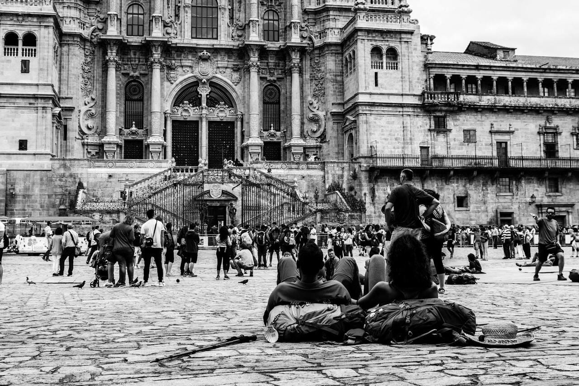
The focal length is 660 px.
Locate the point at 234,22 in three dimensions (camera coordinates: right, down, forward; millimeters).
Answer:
(-4173, -12949, 50438)

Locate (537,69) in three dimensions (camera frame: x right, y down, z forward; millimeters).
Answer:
(18852, -9349, 50469)

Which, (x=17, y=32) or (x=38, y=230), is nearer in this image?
(x=38, y=230)

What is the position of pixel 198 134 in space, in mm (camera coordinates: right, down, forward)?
(-6728, -4307, 49031)

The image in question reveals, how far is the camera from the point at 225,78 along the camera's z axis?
49.7 m

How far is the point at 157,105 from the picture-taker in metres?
47.2

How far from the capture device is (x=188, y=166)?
45.2 metres

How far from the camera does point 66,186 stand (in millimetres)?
40062

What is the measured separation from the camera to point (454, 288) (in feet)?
47.8

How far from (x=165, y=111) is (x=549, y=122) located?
28207 mm

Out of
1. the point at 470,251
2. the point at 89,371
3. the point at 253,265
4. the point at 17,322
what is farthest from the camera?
the point at 470,251

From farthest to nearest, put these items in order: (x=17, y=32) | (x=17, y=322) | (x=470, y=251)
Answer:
(x=17, y=32)
(x=470, y=251)
(x=17, y=322)

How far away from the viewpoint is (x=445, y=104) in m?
46.6

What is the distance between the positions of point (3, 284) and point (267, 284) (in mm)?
6580

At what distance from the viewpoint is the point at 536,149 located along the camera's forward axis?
48.4 metres

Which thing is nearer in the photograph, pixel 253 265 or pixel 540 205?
pixel 253 265

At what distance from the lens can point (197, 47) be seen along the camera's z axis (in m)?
49.2

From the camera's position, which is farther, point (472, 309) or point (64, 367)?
point (472, 309)

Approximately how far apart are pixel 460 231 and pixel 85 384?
118 feet

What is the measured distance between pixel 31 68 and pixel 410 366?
4102 centimetres

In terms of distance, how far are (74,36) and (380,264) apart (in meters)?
42.7

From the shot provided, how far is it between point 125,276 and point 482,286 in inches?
345

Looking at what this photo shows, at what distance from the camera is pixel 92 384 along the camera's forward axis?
17.3 ft
